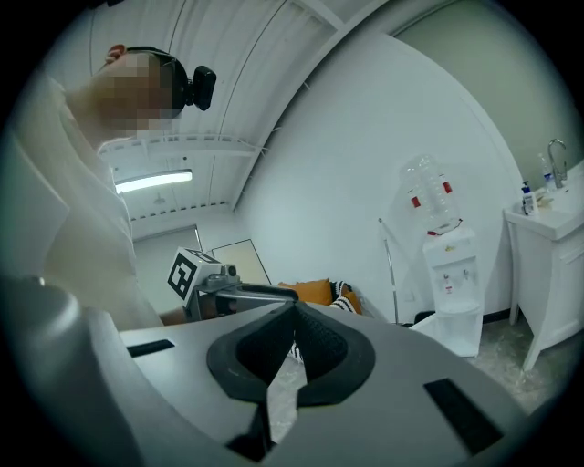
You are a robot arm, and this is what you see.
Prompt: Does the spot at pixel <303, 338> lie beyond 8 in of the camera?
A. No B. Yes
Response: A. No

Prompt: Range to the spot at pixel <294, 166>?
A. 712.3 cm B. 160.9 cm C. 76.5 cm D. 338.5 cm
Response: B. 160.9 cm

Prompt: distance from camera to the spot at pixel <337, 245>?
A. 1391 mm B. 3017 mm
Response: A. 1391 mm

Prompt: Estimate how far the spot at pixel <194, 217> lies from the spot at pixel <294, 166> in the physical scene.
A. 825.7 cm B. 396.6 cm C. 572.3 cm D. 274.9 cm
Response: D. 274.9 cm

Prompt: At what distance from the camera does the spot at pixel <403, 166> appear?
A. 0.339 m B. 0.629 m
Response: B. 0.629 m

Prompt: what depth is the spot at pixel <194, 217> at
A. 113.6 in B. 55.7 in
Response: A. 113.6 in

